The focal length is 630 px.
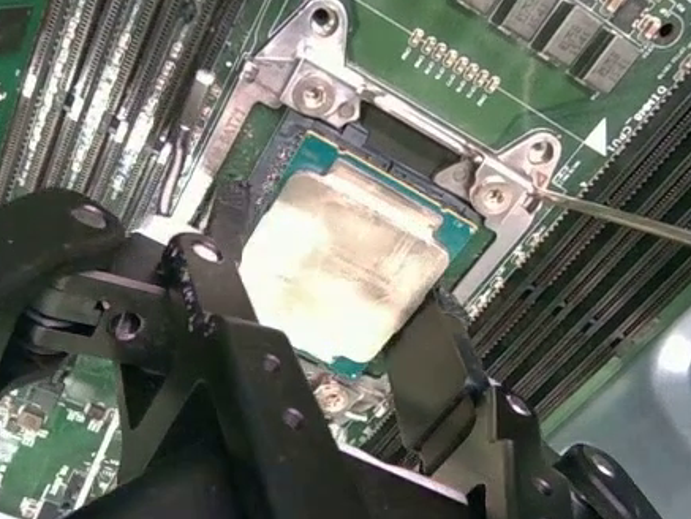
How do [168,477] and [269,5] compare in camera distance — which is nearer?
[168,477]

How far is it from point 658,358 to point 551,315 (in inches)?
1.32

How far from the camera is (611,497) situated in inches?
4.15

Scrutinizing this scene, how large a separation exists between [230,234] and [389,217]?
0.037 meters

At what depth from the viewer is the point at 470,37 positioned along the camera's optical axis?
0.433 feet

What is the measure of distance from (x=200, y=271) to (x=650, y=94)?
0.103 meters

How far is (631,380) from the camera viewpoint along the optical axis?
0.582 ft

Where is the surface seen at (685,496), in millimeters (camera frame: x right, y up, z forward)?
(79, -55, 149)

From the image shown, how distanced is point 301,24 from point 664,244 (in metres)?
0.101

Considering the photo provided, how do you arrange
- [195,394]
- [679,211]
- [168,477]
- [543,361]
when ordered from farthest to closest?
[543,361] → [679,211] → [195,394] → [168,477]

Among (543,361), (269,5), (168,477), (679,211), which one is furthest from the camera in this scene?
(543,361)

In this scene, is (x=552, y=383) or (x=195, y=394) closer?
(x=195, y=394)

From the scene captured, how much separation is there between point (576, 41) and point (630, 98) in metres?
0.020

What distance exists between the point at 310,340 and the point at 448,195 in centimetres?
4.7

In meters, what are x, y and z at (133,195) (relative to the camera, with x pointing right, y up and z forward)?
(-0.049, 0.015, 0.143)

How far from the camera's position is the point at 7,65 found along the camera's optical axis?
117 millimetres

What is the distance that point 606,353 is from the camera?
0.573ft

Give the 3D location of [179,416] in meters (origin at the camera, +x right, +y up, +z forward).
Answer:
(-0.025, -0.023, 0.091)

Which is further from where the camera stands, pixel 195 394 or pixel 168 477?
pixel 195 394

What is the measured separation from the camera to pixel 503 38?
0.436ft

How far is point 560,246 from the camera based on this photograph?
157 millimetres

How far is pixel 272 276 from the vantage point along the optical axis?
0.145 meters

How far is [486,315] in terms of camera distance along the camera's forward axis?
166mm
